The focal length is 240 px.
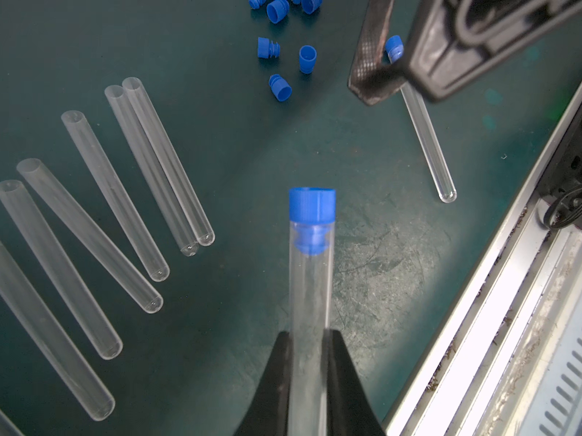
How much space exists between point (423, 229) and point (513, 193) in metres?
0.10

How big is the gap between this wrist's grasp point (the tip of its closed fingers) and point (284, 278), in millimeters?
106

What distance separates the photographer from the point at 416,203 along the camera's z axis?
215 millimetres

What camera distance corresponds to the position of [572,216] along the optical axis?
0.20 meters

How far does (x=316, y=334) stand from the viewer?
93 millimetres

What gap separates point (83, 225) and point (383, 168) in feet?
0.83

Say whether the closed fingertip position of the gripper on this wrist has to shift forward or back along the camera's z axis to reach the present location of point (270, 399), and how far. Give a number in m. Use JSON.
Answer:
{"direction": "back", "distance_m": 0.030}

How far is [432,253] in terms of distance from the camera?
0.21m

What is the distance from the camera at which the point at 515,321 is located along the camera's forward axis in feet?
0.66

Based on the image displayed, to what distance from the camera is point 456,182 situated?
219 mm

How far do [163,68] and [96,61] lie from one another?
2.22 inches

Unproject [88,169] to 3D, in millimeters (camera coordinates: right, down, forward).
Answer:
(-164, -37, 210)

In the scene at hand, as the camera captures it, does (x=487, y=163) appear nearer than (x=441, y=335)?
No

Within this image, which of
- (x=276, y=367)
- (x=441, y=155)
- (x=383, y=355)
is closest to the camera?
(x=276, y=367)

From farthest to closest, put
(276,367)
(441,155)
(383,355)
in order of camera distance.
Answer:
(441,155), (383,355), (276,367)

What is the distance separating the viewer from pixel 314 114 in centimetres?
22.5

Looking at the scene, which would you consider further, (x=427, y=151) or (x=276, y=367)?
(x=427, y=151)

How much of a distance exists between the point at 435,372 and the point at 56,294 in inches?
11.78

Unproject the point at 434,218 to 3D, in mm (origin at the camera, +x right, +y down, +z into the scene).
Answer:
(131, 0, 213)

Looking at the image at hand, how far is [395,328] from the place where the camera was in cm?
19.8

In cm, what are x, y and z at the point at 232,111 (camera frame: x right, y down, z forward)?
(-5.2, -9.0, 22.3)

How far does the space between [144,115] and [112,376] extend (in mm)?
192

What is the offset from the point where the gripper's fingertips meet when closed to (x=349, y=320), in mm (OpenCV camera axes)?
(40, 30, 102)

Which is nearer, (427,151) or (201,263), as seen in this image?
(201,263)

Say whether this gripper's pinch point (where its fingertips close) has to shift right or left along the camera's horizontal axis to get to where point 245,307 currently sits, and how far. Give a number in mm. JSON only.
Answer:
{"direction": "left", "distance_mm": 43}

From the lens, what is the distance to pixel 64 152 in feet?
0.70

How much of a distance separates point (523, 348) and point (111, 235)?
1.152 ft
